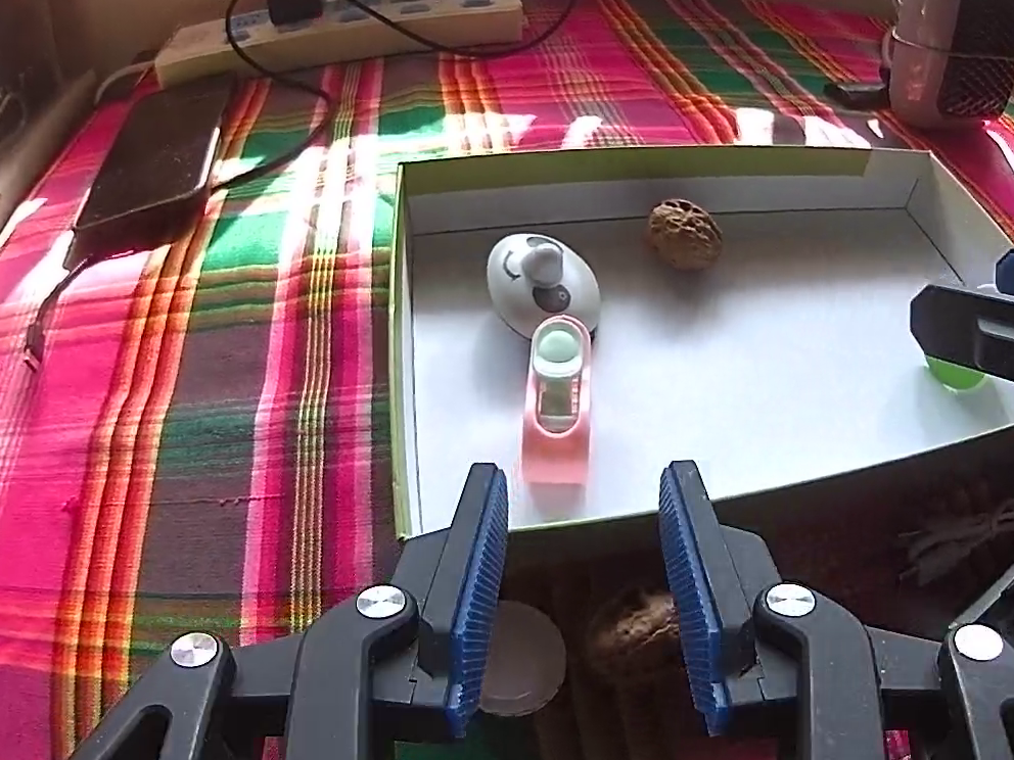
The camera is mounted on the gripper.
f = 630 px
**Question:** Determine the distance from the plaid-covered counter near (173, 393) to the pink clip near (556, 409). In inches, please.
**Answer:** 5.4 inches.

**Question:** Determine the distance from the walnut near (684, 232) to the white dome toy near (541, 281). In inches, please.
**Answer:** 2.2 inches.

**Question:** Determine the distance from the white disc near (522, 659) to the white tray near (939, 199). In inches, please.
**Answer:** 10.2 inches.

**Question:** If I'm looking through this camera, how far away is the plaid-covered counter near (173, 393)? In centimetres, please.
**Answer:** 18.6 centimetres.

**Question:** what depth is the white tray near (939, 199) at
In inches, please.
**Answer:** 10.1 inches.

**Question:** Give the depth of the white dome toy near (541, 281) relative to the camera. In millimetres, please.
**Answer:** 200 millimetres.

